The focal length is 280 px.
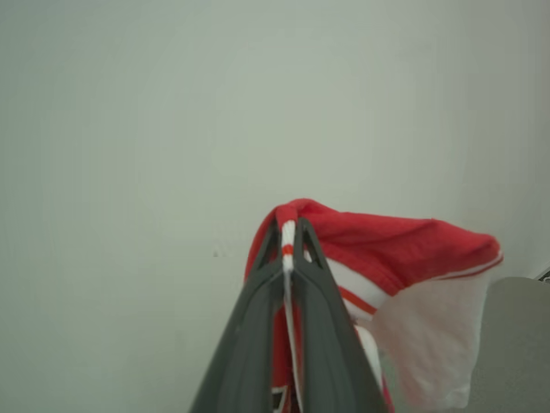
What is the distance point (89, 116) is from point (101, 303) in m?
0.232

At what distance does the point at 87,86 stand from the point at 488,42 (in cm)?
79.2

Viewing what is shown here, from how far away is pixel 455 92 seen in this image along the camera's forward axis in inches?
22.94

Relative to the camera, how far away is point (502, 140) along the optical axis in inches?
27.06

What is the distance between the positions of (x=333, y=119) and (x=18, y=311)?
500 millimetres

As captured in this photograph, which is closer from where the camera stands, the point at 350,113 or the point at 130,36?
the point at 130,36

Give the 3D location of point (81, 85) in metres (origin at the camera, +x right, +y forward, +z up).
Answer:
(-0.221, 0.317, 0.138)

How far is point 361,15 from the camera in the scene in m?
0.458

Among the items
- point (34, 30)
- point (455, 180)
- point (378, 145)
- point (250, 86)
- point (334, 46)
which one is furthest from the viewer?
point (455, 180)

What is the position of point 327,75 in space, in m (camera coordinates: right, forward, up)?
(0.085, 0.450, 0.214)

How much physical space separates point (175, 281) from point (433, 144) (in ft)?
1.842

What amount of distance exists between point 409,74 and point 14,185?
0.627 m

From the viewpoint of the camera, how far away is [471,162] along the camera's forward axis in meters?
0.648

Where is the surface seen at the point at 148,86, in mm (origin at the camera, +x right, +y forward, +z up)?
(-157, 346, 148)

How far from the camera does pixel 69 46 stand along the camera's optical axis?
0.306m

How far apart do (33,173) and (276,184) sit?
0.301 m

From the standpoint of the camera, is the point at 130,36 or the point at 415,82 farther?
the point at 415,82

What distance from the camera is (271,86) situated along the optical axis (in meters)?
0.413

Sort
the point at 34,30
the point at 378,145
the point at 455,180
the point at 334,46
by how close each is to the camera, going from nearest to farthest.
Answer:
the point at 34,30, the point at 334,46, the point at 378,145, the point at 455,180

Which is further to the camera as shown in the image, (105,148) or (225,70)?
(225,70)

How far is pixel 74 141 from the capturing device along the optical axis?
1.059ft

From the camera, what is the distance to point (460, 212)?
0.661 m

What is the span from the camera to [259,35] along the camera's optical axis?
0.393 metres
